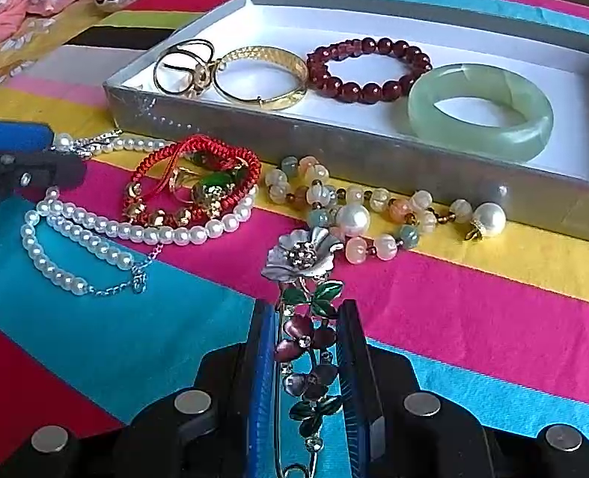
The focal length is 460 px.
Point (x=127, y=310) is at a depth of 17.4 cm.
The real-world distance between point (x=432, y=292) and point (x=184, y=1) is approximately 42.7 cm.
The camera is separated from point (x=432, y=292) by 16.6 cm.
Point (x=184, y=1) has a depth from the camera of 44.2 cm.
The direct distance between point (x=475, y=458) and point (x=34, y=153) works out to 22.4 cm.
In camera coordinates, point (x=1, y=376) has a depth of 15.4 cm.
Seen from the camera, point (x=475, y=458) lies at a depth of 6.2 cm.
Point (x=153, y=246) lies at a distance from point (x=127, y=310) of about 3.4 cm.
